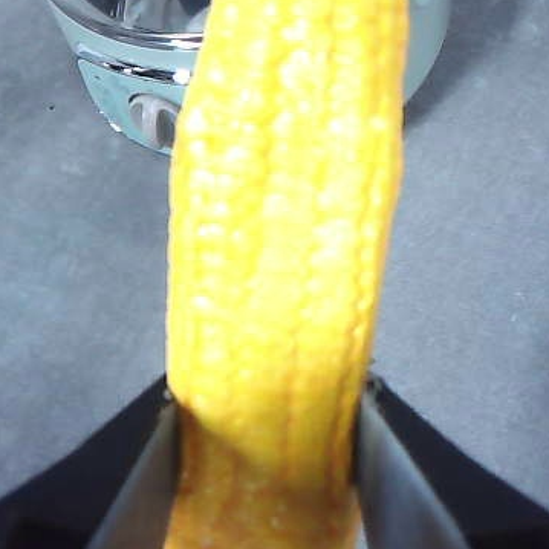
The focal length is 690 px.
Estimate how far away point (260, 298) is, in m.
0.109
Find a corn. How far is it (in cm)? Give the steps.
Location: (288, 141)
Edge pixels: (168, 251), (382, 262)
Apparent size = sqrt((382 - 168)^2 + (262 - 251)^2) = 214 px
True size ≈ 3.5 cm
Distance from the camera = focal length * true size / apparent size = 690 * 3.5 / 214 = 11.3 cm
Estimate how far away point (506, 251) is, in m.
0.408
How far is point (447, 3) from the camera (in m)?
0.410
